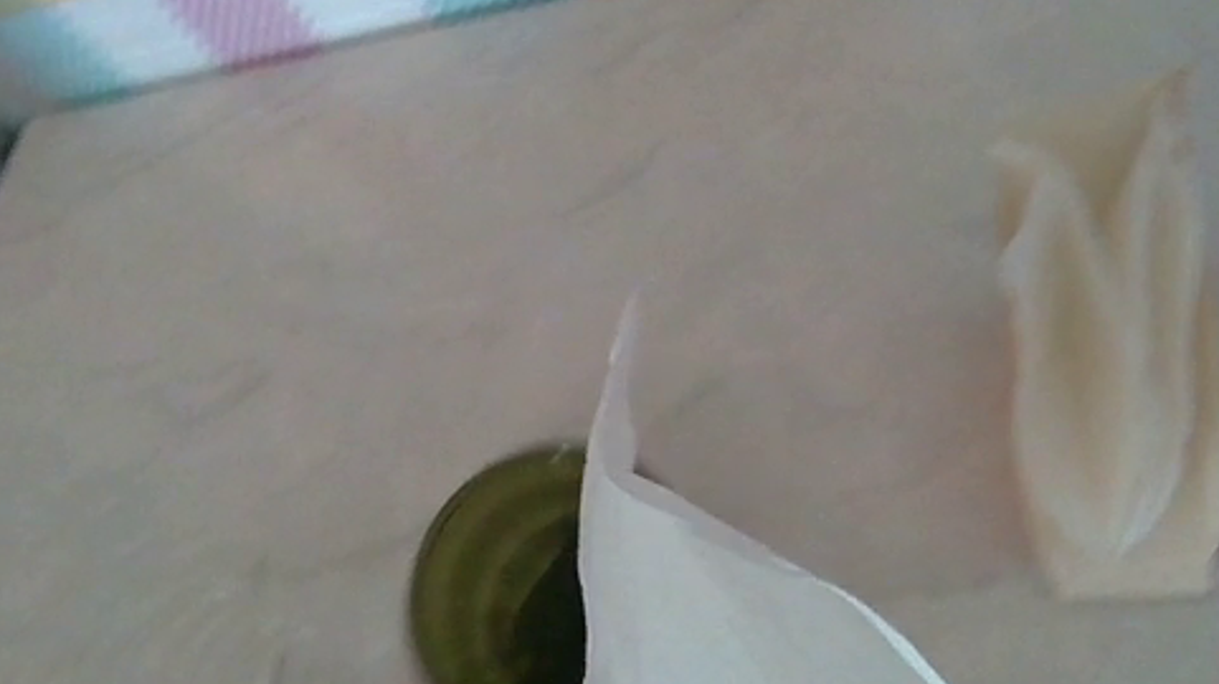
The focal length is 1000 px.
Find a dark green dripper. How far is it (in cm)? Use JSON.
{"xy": [497, 591], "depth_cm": 38.2}
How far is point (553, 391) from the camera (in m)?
0.473
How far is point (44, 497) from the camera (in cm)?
59.1
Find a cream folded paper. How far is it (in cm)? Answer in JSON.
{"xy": [1121, 399], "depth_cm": 29.5}
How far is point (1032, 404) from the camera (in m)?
0.311
